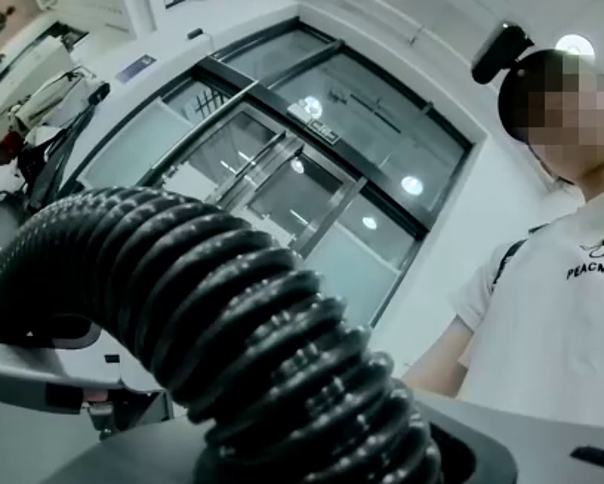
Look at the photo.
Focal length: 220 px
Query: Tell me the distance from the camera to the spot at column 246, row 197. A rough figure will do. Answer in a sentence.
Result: I'd say 2.2 m.
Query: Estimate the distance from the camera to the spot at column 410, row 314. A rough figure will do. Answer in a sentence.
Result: I'd estimate 1.7 m.
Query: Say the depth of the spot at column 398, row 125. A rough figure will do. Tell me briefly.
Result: Estimated at 2.8 m.
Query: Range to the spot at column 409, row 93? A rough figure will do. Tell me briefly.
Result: Depth: 3.0 m.
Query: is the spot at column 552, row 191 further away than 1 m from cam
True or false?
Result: True
